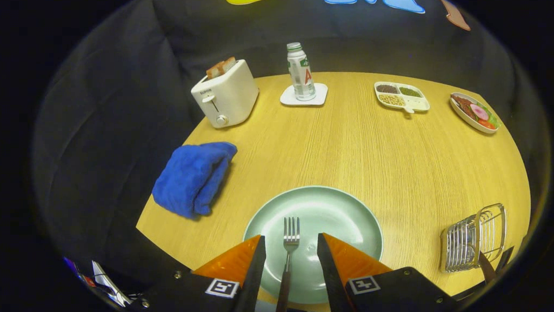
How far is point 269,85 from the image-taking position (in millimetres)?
680

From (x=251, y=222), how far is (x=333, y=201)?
5.30 inches

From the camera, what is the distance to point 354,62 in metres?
0.580

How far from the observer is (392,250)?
18.5 centimetres

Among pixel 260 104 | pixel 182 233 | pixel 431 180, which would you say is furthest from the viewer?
pixel 260 104

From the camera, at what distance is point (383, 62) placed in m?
0.524

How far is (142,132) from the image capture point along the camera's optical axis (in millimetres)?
697

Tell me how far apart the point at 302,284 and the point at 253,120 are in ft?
1.581

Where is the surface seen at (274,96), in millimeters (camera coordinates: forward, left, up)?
(599, 13, 243)

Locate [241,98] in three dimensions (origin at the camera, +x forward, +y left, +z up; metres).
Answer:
(0.488, 0.106, 0.192)

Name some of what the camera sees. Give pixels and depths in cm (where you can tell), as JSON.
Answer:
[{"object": "pale green plate", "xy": [354, 210], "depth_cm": 23.6}, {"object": "crumpled blue cloth", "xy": [192, 177], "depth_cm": 31.1}, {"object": "wire cutlery holder", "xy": [473, 236]}, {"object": "brown handle", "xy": [486, 267]}, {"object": "bottle", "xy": [300, 72], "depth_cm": 45.2}, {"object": "white toaster", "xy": [225, 99], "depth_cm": 44.1}]

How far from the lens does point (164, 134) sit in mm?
823

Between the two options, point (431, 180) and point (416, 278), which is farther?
point (431, 180)

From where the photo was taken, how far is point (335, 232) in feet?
0.753

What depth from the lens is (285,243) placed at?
0.238m

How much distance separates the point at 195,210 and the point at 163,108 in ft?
2.570

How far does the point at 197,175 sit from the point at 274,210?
165 mm
